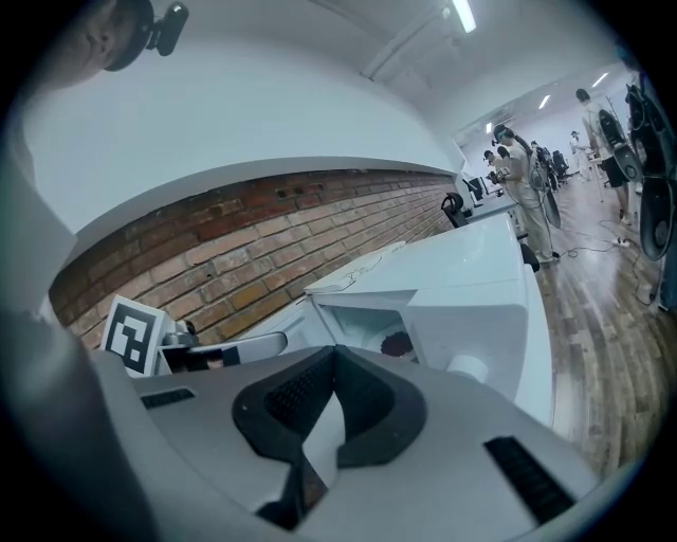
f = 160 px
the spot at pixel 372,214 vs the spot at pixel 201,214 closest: the spot at pixel 201,214
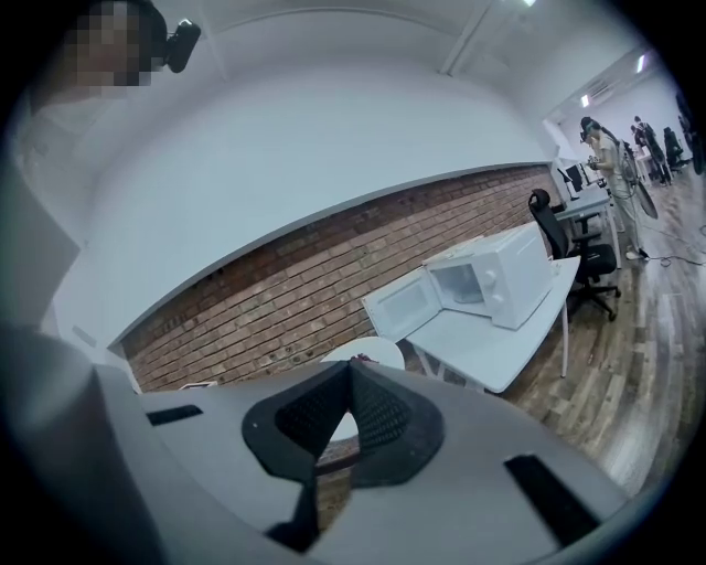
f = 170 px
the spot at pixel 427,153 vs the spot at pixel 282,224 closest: the spot at pixel 282,224
